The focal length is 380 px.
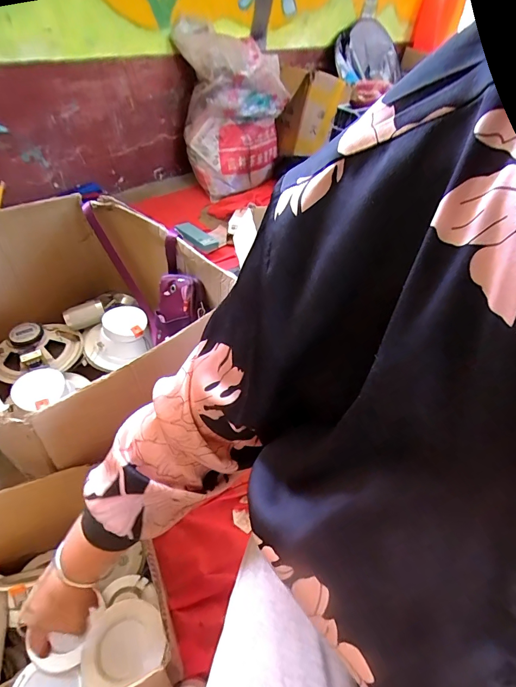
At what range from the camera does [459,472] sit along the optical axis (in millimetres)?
169

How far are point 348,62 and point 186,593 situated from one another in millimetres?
2676

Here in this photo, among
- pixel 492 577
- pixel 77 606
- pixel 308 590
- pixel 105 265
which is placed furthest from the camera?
pixel 105 265

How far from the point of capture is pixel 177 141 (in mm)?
1801

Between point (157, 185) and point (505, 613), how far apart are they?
6.665 ft

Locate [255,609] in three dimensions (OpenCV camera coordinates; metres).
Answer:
(-0.002, 0.198, 0.279)

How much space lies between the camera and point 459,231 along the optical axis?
14.9 cm

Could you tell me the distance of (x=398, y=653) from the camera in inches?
7.27

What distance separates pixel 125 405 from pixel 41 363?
429 mm

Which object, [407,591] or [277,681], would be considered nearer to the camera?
[407,591]

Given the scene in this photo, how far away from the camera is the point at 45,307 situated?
1026 mm

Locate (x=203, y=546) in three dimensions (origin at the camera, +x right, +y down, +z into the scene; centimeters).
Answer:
(-9.8, 36.9, 68.0)

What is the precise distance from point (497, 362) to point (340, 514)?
11.3 cm

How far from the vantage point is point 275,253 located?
0.645 ft

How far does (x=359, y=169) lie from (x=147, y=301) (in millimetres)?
1041

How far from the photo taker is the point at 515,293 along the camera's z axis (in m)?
0.13

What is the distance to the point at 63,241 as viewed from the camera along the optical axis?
3.010 feet

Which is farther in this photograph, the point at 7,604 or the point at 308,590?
the point at 7,604

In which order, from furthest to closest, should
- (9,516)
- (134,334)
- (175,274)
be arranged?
(134,334) → (175,274) → (9,516)

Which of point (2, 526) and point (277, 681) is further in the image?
point (2, 526)

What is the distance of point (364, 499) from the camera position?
0.20 meters

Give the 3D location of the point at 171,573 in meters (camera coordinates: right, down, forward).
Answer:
(-0.148, 0.396, 0.647)

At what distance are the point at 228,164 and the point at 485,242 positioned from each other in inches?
68.75
